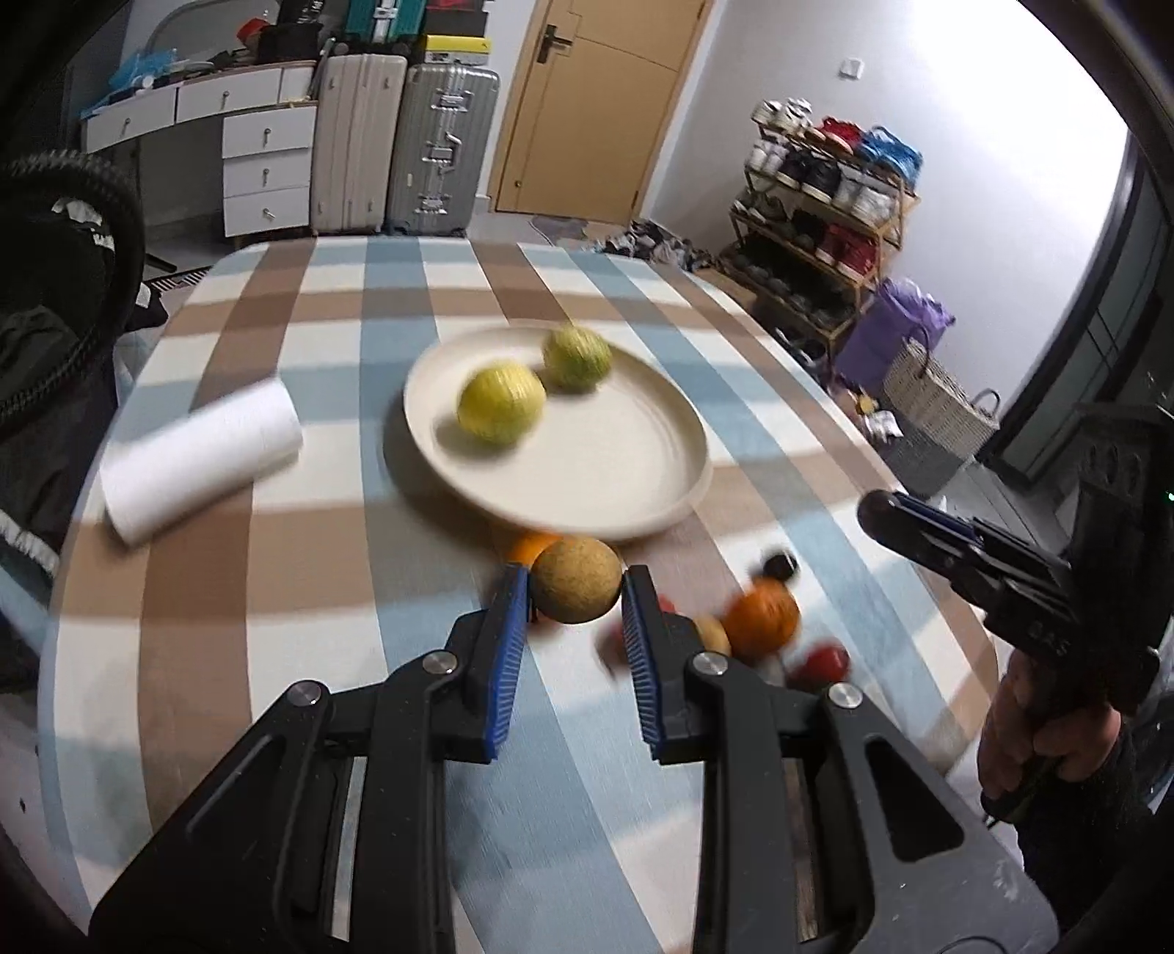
More than 1.3cm wide: is that true of the yellow fruit at (577,574)?
Options: No | Yes
Yes
From this photo, how wide is the green fruit at (503,398)?
Options: 5cm | 7cm
5cm
What's the depth of the white paper roll in this frame?
Options: 8cm | 17cm | 38cm
17cm
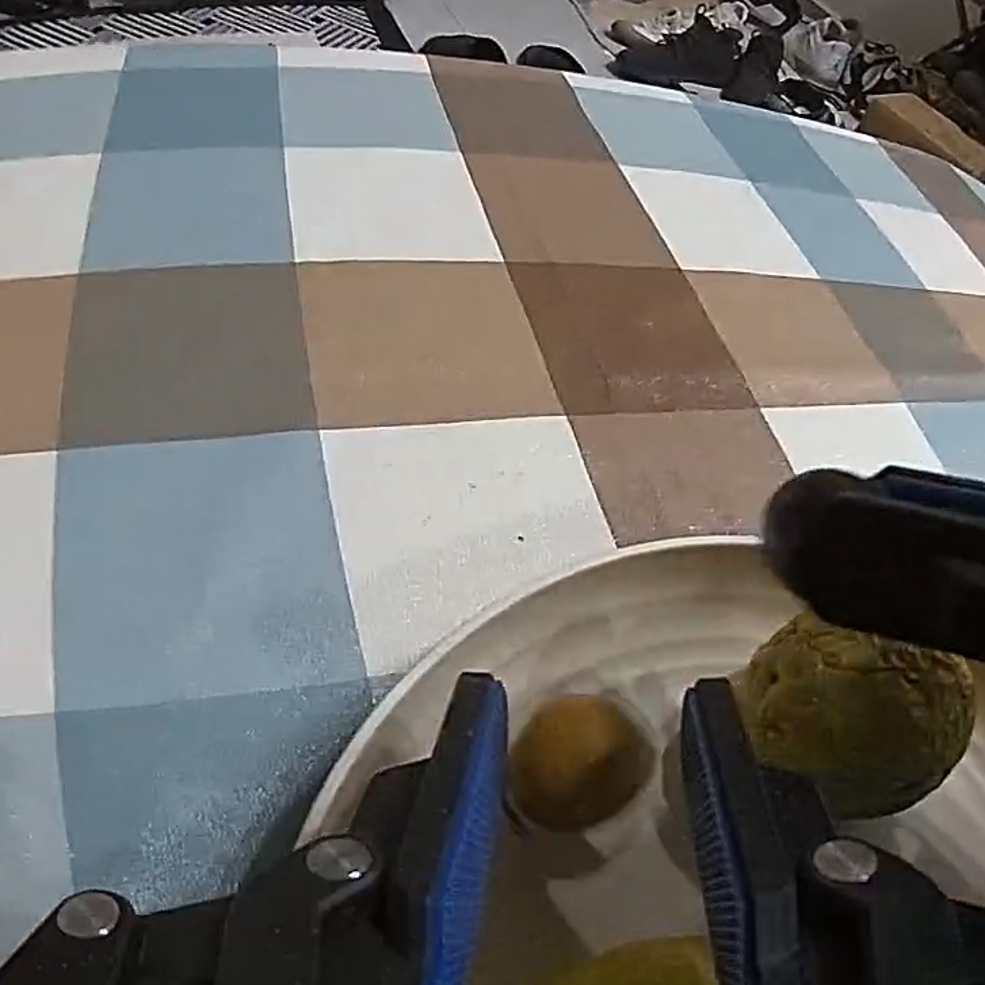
What's the depth of the yellow fruit at (576,770) in this frame?
Options: 10cm | 21cm | 15cm
15cm
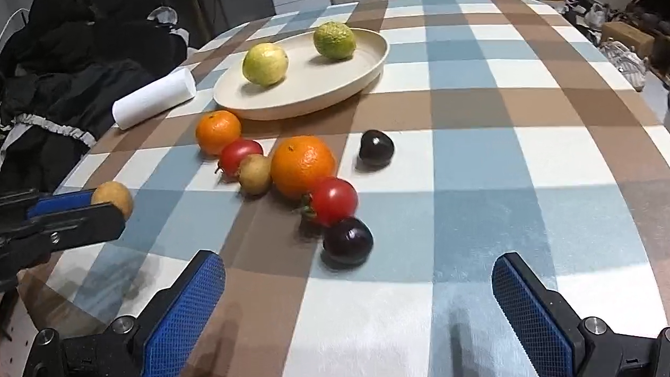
What's the depth of the tomato at (332,200) in this frame?
Options: 3cm | 10cm | 17cm | 6cm
17cm
